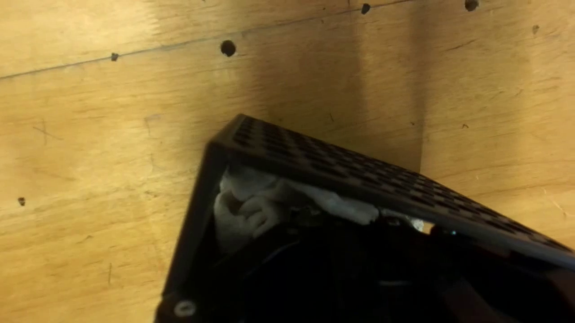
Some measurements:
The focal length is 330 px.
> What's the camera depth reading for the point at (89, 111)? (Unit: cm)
Around 20.9 centimetres.
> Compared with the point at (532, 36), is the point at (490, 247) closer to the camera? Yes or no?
Yes.
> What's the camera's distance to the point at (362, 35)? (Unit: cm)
Around 21.3 centimetres.
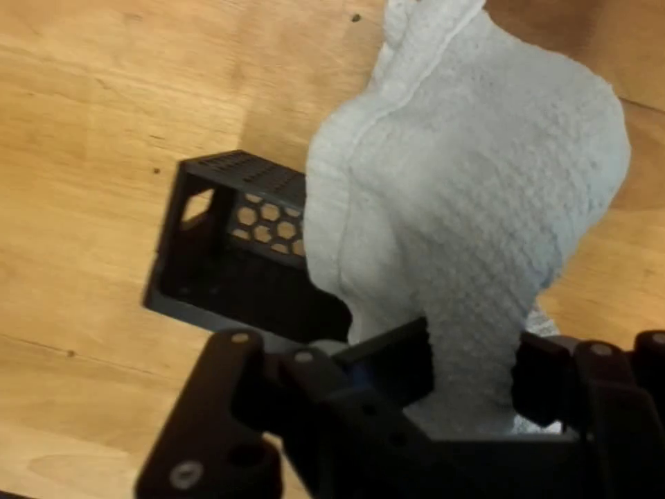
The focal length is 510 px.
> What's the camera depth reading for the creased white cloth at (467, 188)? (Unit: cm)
Around 13.4 centimetres.
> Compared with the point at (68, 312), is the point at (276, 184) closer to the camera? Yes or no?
Yes.
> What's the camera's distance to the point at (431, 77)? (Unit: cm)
Around 14.7 centimetres.
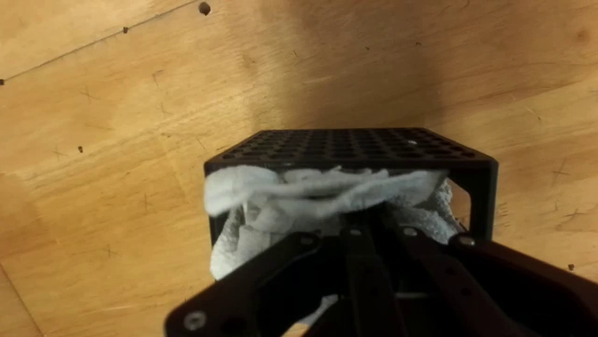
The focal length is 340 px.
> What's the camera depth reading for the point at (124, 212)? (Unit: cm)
Around 32.3 centimetres.
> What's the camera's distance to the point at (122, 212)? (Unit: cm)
Around 32.3 centimetres.
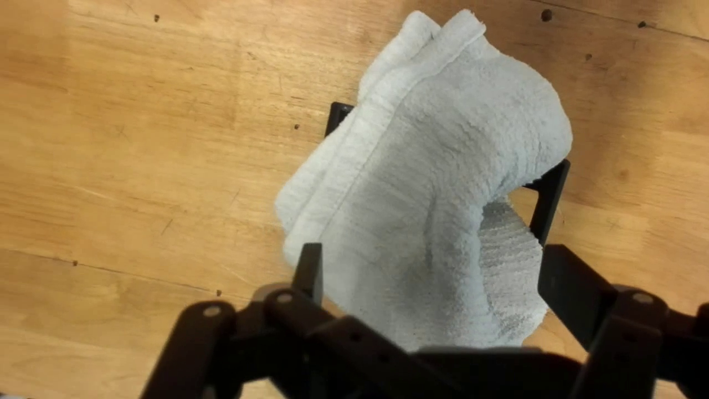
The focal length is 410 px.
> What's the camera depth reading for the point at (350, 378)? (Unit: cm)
Around 8.3 centimetres.
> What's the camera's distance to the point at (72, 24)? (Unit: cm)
Around 34.0 centimetres.
